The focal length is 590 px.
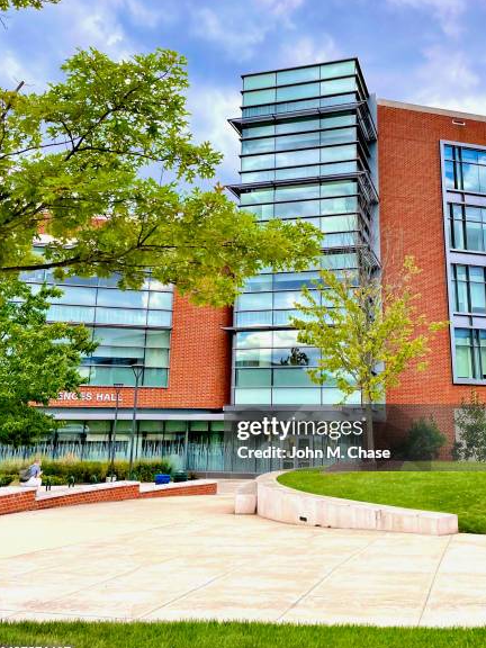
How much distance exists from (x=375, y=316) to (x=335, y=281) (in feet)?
7.84

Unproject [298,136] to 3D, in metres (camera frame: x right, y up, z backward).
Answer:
(3.85, 12.94, -40.91)

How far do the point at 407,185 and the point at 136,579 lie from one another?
38558 mm

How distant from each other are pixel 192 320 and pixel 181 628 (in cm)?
3626

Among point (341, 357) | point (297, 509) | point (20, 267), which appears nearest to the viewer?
point (20, 267)

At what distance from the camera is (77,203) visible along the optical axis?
558 cm

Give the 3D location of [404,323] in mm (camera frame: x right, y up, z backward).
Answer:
(6243, 23, -22885)

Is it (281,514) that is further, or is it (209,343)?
(209,343)

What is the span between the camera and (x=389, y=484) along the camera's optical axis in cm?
1519

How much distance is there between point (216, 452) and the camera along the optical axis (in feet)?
121

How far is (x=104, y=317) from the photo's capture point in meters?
40.7

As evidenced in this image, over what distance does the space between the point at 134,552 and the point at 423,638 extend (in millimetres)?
5775

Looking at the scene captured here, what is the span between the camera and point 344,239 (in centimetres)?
3737

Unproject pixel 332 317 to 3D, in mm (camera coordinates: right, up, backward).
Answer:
(3509, 244, -23236)

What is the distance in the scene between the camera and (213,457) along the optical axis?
3697 cm

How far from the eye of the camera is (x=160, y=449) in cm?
3841

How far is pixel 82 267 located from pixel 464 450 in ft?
67.8

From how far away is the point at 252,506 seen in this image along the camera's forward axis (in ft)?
53.9

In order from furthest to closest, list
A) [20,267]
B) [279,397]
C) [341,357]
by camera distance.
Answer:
[279,397], [341,357], [20,267]

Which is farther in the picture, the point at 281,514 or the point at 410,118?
the point at 410,118

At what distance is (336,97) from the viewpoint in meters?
40.3

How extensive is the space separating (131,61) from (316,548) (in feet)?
26.1

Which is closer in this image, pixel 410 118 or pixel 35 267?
pixel 35 267
